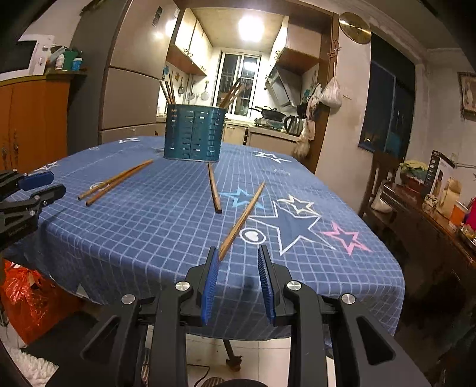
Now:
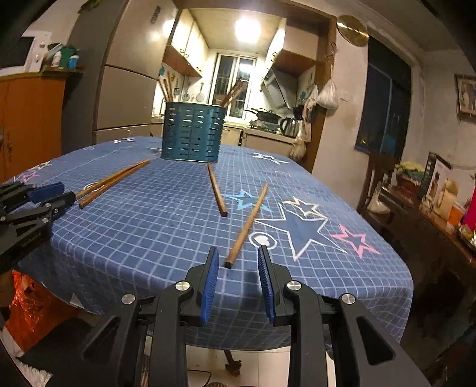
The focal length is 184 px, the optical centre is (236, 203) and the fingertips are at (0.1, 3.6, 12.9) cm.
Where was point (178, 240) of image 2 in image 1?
[174, 234]
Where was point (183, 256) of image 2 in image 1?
[177, 249]
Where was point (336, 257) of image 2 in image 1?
[323, 254]
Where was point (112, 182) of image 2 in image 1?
[117, 182]
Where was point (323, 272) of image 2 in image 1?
[308, 267]
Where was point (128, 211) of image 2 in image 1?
[131, 208]
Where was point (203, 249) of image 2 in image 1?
[196, 242]
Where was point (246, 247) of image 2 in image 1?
[236, 241]
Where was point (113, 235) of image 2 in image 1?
[117, 230]
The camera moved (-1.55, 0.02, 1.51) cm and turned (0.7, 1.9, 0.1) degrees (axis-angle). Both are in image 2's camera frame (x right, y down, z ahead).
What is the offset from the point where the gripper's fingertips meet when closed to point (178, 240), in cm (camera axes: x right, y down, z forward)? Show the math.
Same point in image 1: (174, 234)
Lens distortion: small
Corrected for the turn = (174, 234) rotated by (-0.7, -1.9, -0.1) degrees = (167, 237)
Shift in x = 167 - 178 = -11 px
Pixels from centre = 167 - 236 = -69 px
Depth = (focal length · move right - pixels from centre · move ahead) / shift = (184 · (-1.55) - (-69) · 1.51) / (-11) = (-285.2 - (-104.19)) / (-11) = -181.01 / (-11) = 16.5 cm
Right of the camera ≈ -5.6 cm
Down from the camera ≈ 3.5 cm
Offset = (right, down, depth) - fingertips = (-5.6, 3.5, 16.5) - (0.1, 3.6, 12.9) = (-5.7, -0.1, 3.6) cm
Between the fingers? no
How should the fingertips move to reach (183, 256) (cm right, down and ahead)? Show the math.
Same point in image 1: (177, 249)
Lens distortion: small
Corrected for the turn = (177, 249) rotated by (-0.7, -1.9, -0.1) degrees = (170, 252)
Shift in x = 170 - 183 = -13 px
Pixels from centre = 170 - 236 = -66 px
Depth = (focal length · move right - pixels from centre · move ahead) / shift = (184 · (-1.55) - (-66) · 1.51) / (-13) = (-285.2 - (-99.66)) / (-13) = -185.54 / (-13) = 14.3 cm
Right of the camera ≈ -4.4 cm
Down from the camera ≈ 4.4 cm
Offset = (right, down, depth) - fingertips = (-4.4, 4.4, 14.3) - (0.1, 3.6, 12.9) = (-4.5, 0.8, 1.4) cm
Between the fingers? maybe
